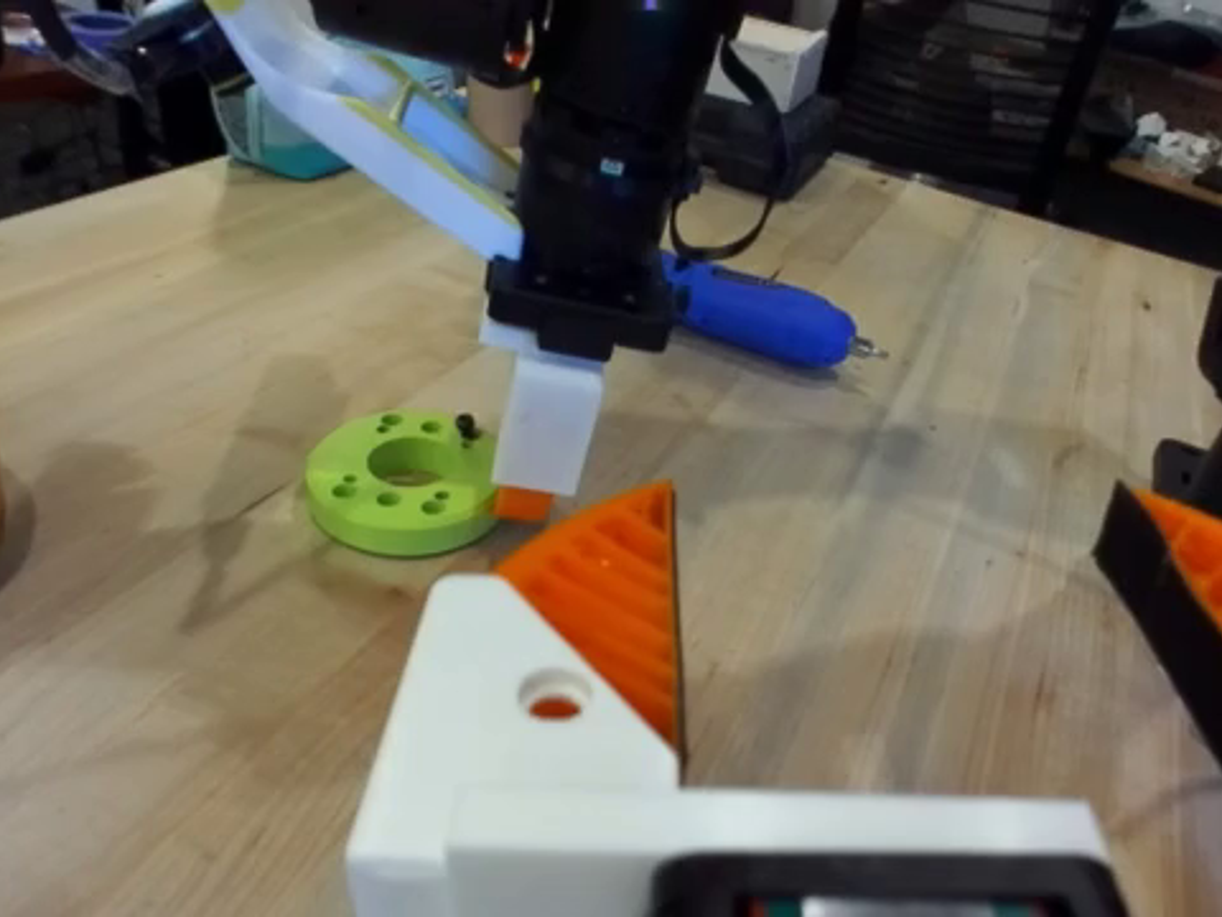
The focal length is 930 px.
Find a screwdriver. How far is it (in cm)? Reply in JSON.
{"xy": [752, 314], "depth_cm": 57.1}
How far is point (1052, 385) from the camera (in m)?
0.620
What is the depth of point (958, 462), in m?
0.524
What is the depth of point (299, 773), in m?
0.305
